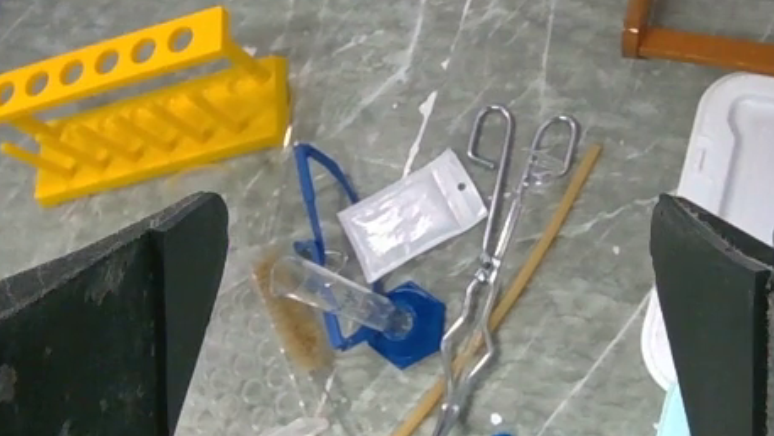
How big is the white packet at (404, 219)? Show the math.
Actual size ≈ 9.7 cm
Opposite edges: (354, 249), (473, 181)
Size in pixels = √((473 − 354)² + (249 − 181)²) = 137 px
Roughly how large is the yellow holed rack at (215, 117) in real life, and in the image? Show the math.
Actual size ≈ 22.0 cm
Opposite edges: (27, 134), (286, 65)
Size in pixels = √((286 − 27)² + (134 − 65)²) = 268 px
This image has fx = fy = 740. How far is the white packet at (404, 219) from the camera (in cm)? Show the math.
Depth = focal length × actual size ÷ size in pixels = 740 × 9.7 ÷ 137 = 52.4 cm
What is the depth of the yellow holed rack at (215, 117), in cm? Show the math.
Depth = focal length × actual size ÷ size in pixels = 740 × 22.0 ÷ 268 = 60.7 cm
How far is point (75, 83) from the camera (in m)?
0.546
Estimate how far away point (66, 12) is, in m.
0.718
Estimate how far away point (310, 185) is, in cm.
51.8
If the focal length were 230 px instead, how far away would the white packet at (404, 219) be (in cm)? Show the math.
Depth = focal length × actual size ÷ size in pixels = 230 × 9.7 ÷ 137 = 16.3 cm
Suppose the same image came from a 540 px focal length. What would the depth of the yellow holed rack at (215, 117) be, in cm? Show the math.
Depth = focal length × actual size ÷ size in pixels = 540 × 22.0 ÷ 268 = 44.3 cm
